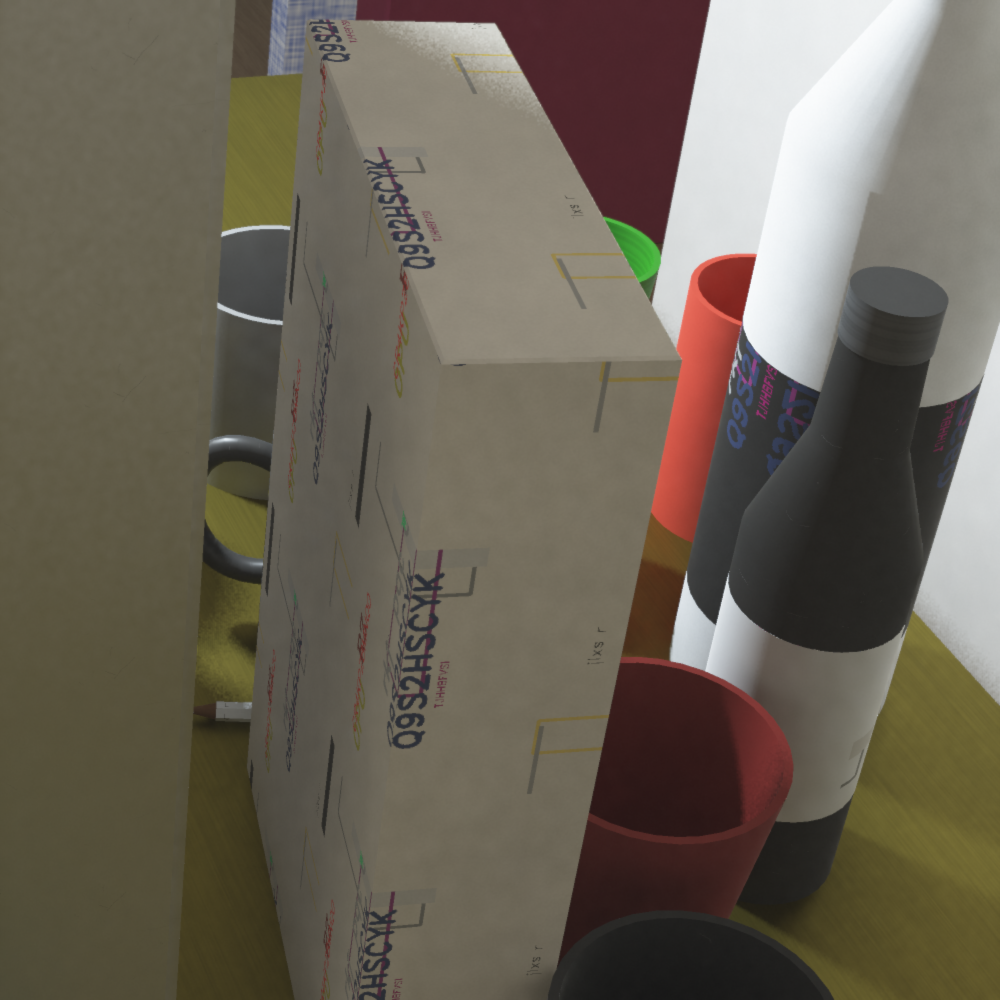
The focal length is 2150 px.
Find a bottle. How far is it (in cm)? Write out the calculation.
Position in the image: (833, 571)
Edge pixels: (731, 562), (909, 606)
Span in the image = sqrt((909 - 731)**2 + (606 - 562)**2) = 183 px
Real span ~ 5.9 cm
Distance from the camera = focal length * real span / span in the image = 2150 * 5.9 / 183 = 69.3 cm
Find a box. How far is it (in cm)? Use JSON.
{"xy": [443, 520], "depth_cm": 49.6}
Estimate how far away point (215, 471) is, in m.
0.91
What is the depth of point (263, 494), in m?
0.91
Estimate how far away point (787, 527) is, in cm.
67.7
